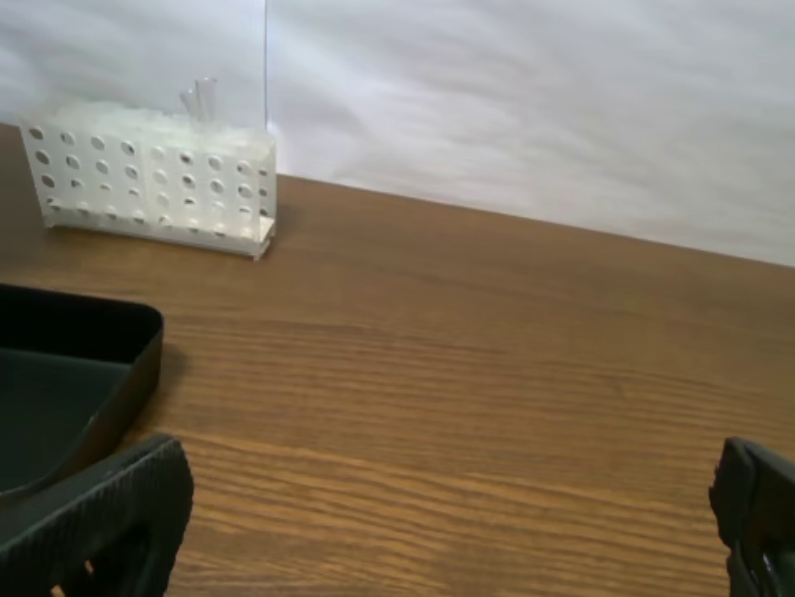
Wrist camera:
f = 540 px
Can you confirm the black tray at <42, 359> lies to the right of the end effector?
no
